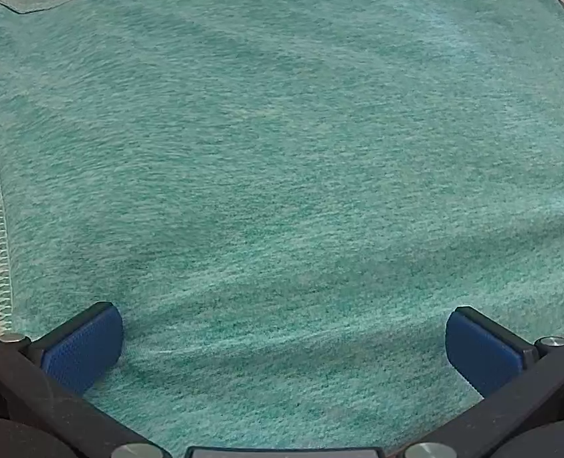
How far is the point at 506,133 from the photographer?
24.8 cm

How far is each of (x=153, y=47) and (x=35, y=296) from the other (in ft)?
0.446

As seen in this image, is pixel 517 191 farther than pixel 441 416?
Yes

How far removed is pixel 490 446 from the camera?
6.3 centimetres

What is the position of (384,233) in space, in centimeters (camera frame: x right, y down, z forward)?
(4.0, 0.2, 19.2)

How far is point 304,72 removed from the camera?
0.240 m

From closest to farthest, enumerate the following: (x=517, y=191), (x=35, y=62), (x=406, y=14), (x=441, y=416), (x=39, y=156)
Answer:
(x=441, y=416) < (x=39, y=156) < (x=35, y=62) < (x=517, y=191) < (x=406, y=14)

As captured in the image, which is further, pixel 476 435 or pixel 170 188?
pixel 170 188

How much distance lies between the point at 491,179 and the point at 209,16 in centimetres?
16.8

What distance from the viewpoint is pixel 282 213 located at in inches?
7.41

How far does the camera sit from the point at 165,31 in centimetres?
23.3

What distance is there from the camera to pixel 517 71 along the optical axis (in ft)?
0.953

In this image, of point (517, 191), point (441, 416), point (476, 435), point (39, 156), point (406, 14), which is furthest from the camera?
point (406, 14)

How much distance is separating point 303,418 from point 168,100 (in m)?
0.141

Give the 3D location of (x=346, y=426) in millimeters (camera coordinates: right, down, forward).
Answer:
(19, 59, 139)

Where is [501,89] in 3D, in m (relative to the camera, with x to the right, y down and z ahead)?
(0.131, -0.081, 0.270)

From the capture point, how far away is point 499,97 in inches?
10.43

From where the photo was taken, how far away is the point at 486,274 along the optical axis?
0.639 feet

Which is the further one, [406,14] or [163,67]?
[406,14]

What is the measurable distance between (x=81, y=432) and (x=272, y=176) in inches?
5.66

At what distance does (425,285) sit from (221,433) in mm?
95

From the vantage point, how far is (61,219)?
16.3cm

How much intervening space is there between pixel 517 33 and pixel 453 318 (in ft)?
0.950
